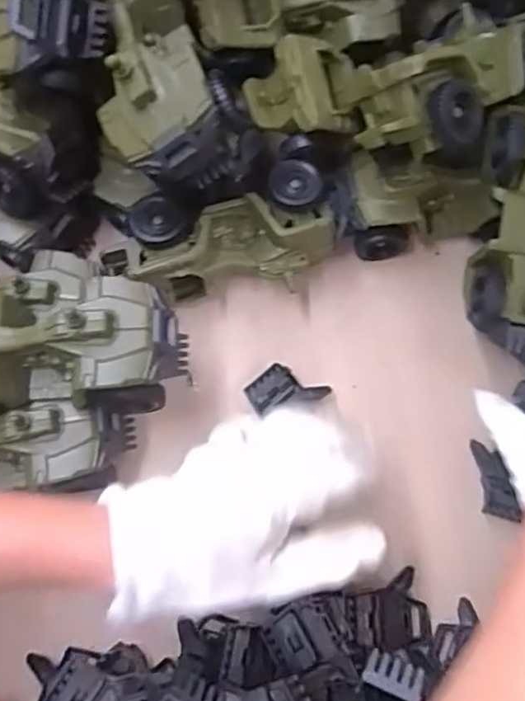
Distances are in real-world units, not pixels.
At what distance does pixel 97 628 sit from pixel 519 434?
1.036 ft

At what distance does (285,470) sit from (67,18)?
300mm

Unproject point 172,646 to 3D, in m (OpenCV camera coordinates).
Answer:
(-0.061, 0.202, 0.448)

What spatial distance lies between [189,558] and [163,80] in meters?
0.285

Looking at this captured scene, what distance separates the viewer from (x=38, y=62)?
38.2cm

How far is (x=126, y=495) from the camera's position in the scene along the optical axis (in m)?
0.351

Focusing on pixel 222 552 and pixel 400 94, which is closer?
pixel 222 552

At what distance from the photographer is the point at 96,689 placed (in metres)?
0.413

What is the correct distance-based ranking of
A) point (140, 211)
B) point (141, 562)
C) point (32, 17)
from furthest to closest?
point (140, 211) → point (32, 17) → point (141, 562)

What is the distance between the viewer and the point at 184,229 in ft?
1.610

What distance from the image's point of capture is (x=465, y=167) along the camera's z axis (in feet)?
1.716

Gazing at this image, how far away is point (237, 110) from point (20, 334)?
0.685 ft

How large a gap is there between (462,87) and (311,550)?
0.317 m

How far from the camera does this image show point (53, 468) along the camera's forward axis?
1.430 ft

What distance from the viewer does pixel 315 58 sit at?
1.594ft

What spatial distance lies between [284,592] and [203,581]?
0.044 m

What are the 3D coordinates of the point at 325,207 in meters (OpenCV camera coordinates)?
(0.050, -0.115, 0.503)

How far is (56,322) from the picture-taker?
0.398m

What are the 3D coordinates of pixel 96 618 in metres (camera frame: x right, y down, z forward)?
(-0.116, 0.187, 0.459)

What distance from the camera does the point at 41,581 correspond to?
32.3 centimetres

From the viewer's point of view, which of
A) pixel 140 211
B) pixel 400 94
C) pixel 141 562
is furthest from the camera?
pixel 140 211

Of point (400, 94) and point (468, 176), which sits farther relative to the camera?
point (468, 176)
